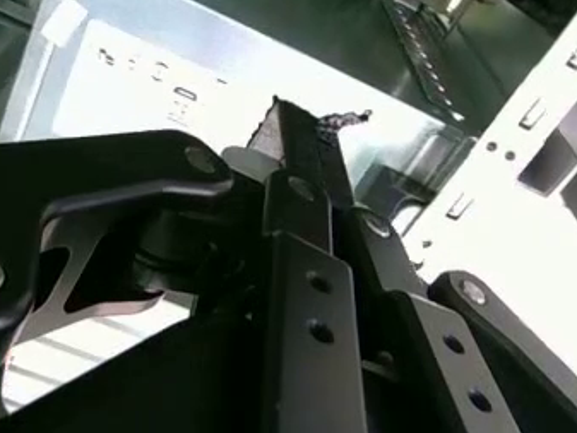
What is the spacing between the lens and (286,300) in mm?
87

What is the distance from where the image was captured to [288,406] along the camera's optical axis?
0.071m

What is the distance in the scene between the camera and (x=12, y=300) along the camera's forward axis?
0.236ft

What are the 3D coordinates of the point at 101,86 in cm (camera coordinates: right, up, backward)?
(-6.0, 4.2, -21.3)

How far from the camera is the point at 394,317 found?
10.1cm

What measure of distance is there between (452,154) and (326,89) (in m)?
0.047

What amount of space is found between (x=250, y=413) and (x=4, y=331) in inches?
1.09

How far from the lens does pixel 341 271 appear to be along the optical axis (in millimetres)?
100

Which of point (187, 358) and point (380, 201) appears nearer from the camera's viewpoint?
point (187, 358)

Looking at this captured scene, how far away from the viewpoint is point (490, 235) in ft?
1.453

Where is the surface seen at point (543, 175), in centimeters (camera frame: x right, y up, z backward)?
(13.8, 2.3, -37.7)

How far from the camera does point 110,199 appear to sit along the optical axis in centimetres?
9.5

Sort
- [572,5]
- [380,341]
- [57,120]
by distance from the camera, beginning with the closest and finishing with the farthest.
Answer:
[380,341]
[572,5]
[57,120]

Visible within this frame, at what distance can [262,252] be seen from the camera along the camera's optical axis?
0.100 m

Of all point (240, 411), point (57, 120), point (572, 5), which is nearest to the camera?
point (240, 411)

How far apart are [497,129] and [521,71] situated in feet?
0.060

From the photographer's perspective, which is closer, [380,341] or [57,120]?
[380,341]

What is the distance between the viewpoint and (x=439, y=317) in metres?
0.101

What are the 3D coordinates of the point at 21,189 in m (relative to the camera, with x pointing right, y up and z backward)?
(-0.035, 0.004, -0.087)

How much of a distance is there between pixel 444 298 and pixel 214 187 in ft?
0.145

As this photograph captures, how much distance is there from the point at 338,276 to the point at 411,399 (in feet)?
0.064

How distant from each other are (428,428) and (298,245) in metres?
0.031

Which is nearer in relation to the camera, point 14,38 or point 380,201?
point 380,201
